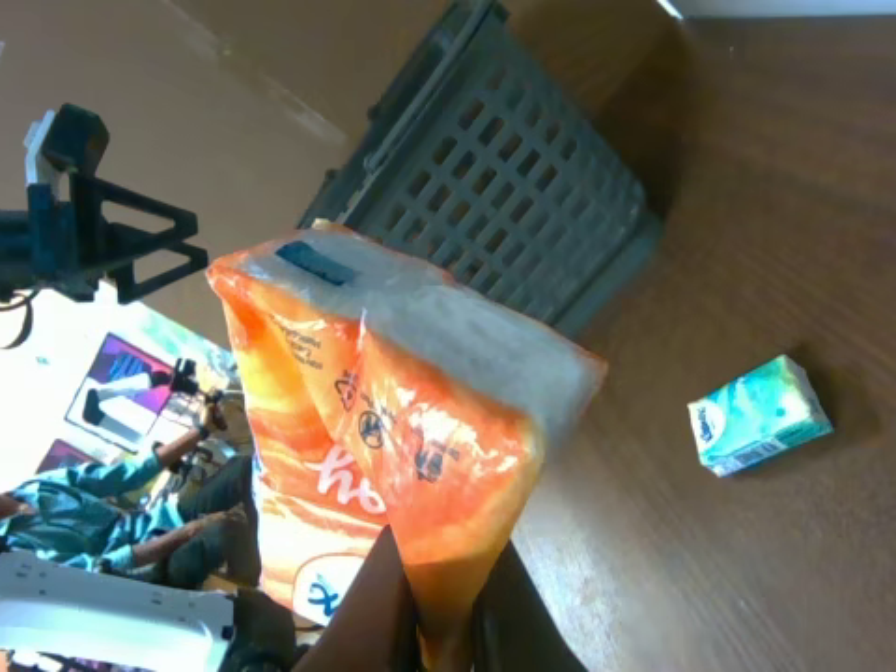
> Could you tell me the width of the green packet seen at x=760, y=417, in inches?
2.0
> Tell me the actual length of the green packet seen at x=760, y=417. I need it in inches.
3.0
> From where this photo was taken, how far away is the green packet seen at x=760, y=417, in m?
0.375
